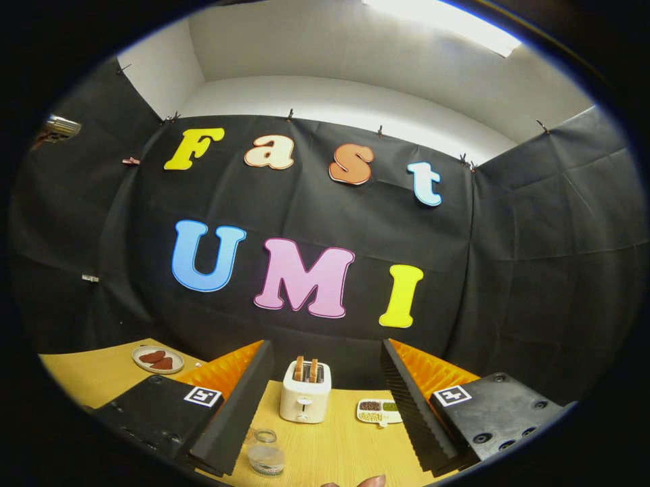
In this photo, of the spot at pixel (302, 193) and the spot at pixel (460, 111), the one closer to the camera is the spot at pixel (302, 193).
Relative to the camera, the spot at pixel (339, 350) sits at a depth of 75.1 centimeters.
The picture puts the spot at pixel (305, 281) at a depth of 80.7 centimeters.
